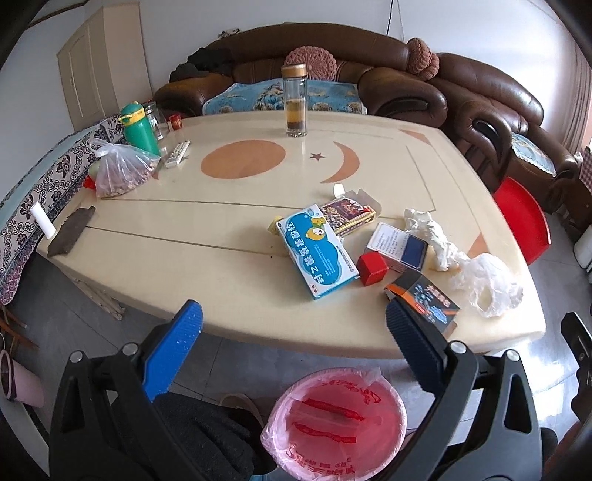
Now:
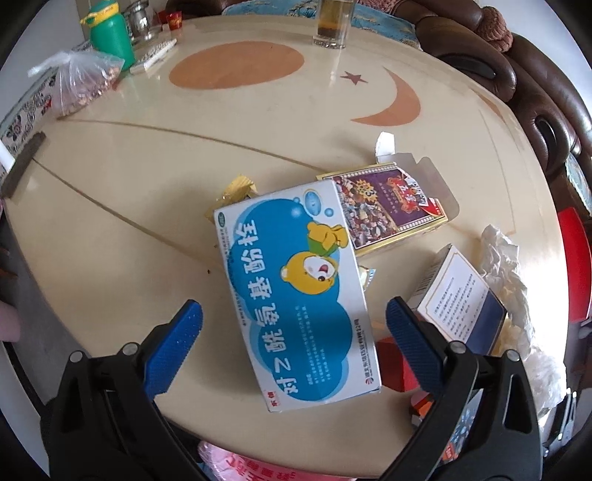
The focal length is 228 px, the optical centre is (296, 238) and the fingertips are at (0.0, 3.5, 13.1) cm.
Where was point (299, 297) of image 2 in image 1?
[313, 242]
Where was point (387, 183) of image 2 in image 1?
[341, 205]
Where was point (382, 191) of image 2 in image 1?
[339, 209]
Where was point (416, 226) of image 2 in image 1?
[358, 218]
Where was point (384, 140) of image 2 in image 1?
[337, 187]
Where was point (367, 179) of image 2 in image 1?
[331, 206]
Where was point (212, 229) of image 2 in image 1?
[273, 233]
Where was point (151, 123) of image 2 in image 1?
[205, 200]
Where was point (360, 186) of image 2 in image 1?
[328, 209]
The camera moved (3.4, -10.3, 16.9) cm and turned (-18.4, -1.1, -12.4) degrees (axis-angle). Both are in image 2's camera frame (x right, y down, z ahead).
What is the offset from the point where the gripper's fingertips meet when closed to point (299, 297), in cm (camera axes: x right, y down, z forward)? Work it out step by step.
Same point in image 1: (313, 242)
Lens distortion: small
Without the rotation = (313, 242) rotated by (18.4, 1.1, 12.4) degrees = (325, 171)
Parallax in y = 171 - 297 = -126 px
Pixels from centre = 171 - 238 = -67 px
Depth = (focal length * move down - pixels from centre * move ahead) / parallax = (228 * (-10.3) - (-67) * 16.9) / (-126) = (-2348.4 - (-1132.3)) / (-126) = -1216.1 / (-126) = 9.7 cm
Right of the camera = (x - centre x) * depth / focal length = (299 - 296) * 9.7 / 228 = 0.1 cm
Down from the camera = (y - centre y) * depth / focal length = (297 - 238) * 9.7 / 228 = 2.5 cm
Offset = (right, down, depth) - fingertips = (0.1, 2.5, 9.7) - (0.0, 3.5, 13.1) = (0.1, -1.0, -3.4) cm
Is that point where the fingertips would close? maybe
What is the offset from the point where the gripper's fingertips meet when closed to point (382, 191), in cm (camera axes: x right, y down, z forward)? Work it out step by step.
Same point in image 1: (339, 209)
Lens distortion: too large to triangulate
Estimated depth ~ 14.7 cm
Right of the camera ~ 6.0 cm
Down from the camera ~ -3.2 cm
Offset = (right, down, depth) - fingertips = (6.0, -3.2, 14.7) - (0.0, 3.5, 13.1) = (6.0, -6.7, 1.6) cm
Is that point where the fingertips would close? no
